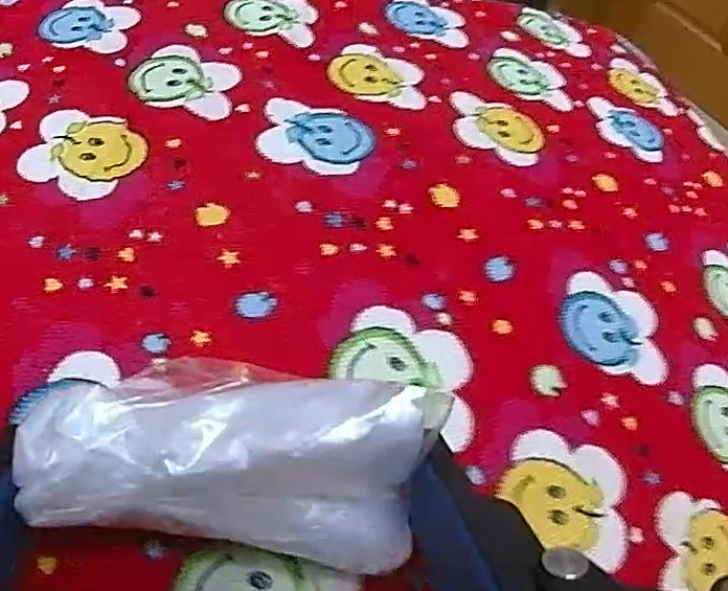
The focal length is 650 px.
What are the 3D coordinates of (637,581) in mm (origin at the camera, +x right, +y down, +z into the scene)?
(69, 67, 134)

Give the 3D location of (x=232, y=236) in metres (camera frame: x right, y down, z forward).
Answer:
(-0.034, -0.015, 0.165)

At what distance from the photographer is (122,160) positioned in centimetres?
17.3

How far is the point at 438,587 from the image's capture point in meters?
0.096

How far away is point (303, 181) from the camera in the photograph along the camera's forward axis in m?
0.184

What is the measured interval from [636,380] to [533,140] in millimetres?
100

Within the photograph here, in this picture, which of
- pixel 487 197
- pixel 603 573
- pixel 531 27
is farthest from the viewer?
pixel 531 27

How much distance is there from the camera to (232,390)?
0.107 m

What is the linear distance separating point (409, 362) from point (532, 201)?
83 millimetres

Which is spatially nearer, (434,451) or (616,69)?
(434,451)

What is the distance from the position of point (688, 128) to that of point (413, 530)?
0.837ft

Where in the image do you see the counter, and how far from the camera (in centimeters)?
(134,259), 15.5 centimeters

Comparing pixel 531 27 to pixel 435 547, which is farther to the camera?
pixel 531 27

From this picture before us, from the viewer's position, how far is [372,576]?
122 millimetres

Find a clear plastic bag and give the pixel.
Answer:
(228,469)

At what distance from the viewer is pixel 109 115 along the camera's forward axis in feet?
0.595

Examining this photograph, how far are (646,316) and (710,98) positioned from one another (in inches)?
65.91

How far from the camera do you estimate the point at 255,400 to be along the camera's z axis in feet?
0.344

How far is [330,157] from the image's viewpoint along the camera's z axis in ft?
0.634
